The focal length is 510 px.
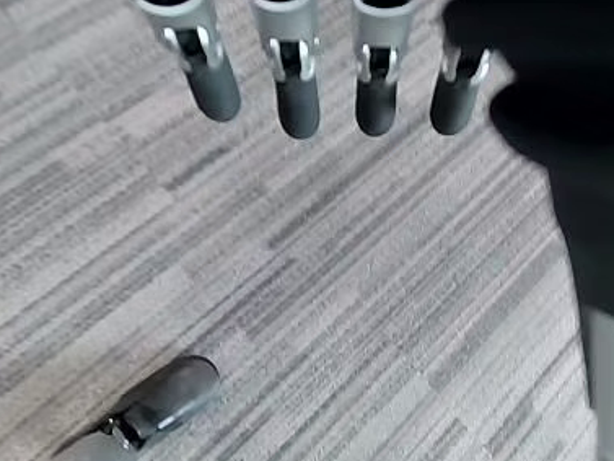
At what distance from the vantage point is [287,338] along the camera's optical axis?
654 mm

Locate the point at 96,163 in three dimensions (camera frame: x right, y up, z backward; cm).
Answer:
(-26.4, 8.1, -68.7)

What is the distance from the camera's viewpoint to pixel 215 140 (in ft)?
2.397

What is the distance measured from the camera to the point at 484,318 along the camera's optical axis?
718 mm

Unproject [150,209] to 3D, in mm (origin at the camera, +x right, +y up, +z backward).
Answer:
(-198, 25, -679)

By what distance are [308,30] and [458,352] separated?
2.050 feet

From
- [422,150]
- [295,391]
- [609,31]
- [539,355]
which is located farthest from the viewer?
[422,150]

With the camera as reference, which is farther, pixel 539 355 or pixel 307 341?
pixel 539 355

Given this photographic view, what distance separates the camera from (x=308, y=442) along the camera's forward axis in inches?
24.22

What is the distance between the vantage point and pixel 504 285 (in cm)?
74.3

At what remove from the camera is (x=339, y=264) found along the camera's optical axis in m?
0.703

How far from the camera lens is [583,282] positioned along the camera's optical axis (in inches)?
3.51

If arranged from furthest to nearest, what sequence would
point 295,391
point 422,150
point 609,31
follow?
point 422,150 > point 295,391 > point 609,31

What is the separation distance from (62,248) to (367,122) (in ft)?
1.802

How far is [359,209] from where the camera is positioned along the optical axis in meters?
0.739

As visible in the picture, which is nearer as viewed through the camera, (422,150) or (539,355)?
(539,355)

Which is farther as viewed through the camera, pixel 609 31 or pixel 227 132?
pixel 227 132

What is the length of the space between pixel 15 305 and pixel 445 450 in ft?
1.833

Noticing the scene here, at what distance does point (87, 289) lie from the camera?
63.1 centimetres

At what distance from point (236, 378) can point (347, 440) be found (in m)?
0.162

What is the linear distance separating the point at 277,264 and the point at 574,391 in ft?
1.566

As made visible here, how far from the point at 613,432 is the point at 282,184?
0.641 metres

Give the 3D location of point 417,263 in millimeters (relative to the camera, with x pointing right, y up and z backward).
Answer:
(161, -47, -728)
